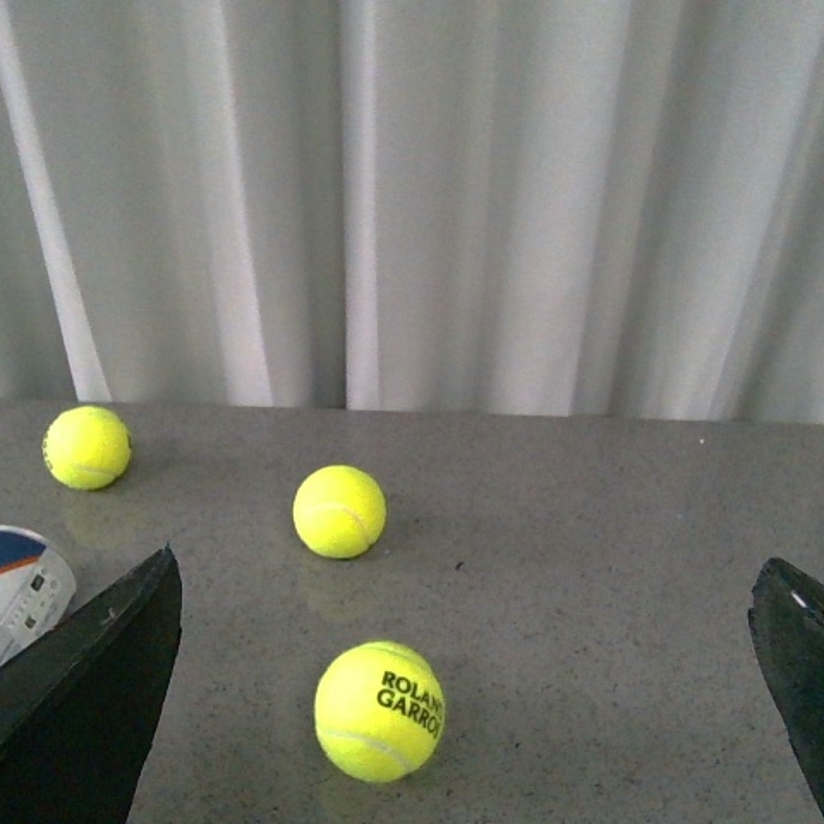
how far ahead along the gripper direction is the can
Use mm.
=> 213
Sideways, where's the can compared to the fingertips (mm)?
=> left by 236
